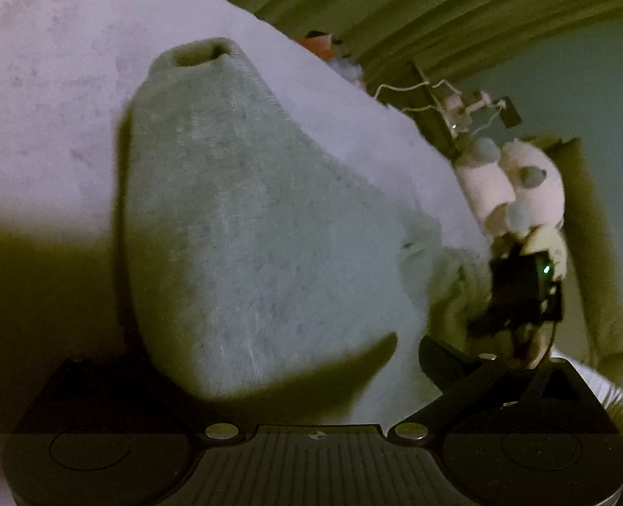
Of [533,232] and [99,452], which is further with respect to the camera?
[533,232]

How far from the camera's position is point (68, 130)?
9.2cm

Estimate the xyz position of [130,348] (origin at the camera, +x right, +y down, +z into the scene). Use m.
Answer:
(-0.064, 0.033, 0.096)

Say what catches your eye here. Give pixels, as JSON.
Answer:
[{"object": "grey-green pants", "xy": [238, 234]}, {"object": "bed", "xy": [49, 118]}]

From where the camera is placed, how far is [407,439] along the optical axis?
0.193ft

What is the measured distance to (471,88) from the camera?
1359 mm

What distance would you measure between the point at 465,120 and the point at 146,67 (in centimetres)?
151.8

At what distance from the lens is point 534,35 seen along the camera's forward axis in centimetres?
104.4

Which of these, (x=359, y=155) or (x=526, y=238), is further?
(x=526, y=238)

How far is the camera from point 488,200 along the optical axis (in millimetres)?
820

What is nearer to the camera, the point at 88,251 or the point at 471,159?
the point at 88,251

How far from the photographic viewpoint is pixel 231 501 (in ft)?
0.137

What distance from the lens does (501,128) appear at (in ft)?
4.388

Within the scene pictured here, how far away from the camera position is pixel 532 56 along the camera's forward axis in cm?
120.0

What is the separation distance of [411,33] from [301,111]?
123.5 centimetres

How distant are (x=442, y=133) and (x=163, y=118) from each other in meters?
1.286

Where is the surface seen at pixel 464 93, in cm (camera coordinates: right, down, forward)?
(76.5, -81.9, 134.4)

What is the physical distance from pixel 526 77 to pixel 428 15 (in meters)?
0.736
